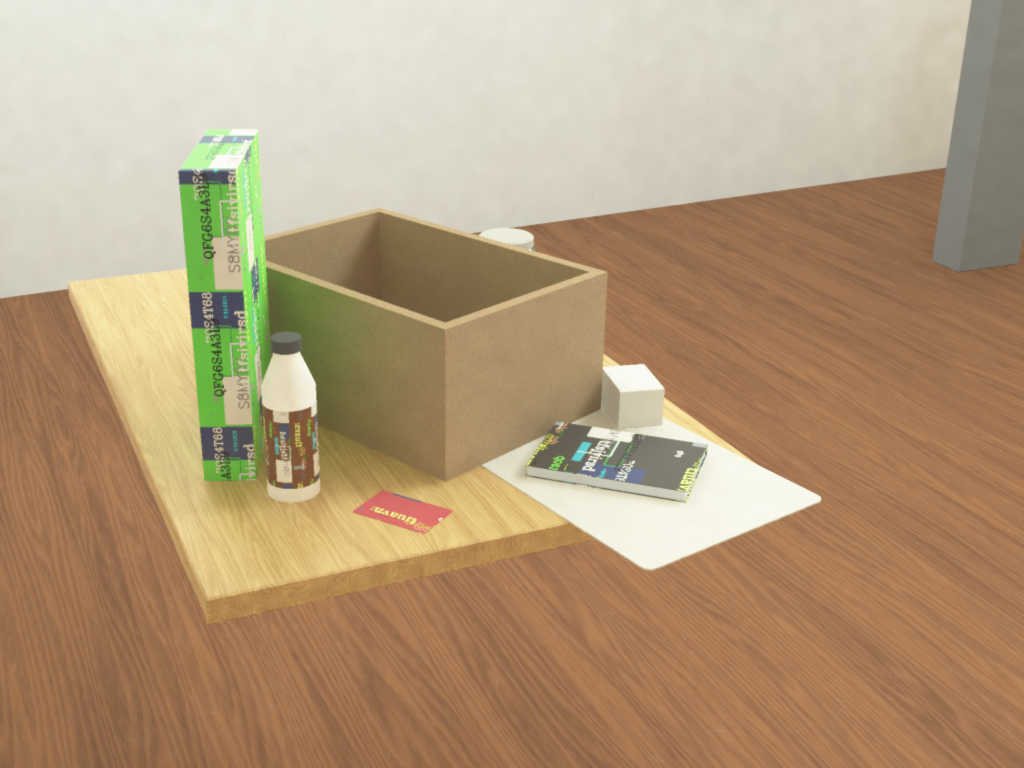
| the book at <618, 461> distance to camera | 1.4 m |
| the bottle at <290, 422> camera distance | 1.3 m |
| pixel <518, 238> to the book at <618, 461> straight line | 0.5 m |
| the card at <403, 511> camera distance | 1.3 m |
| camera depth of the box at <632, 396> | 1.5 m |
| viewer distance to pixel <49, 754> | 2.1 m |
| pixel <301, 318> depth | 1.4 m |
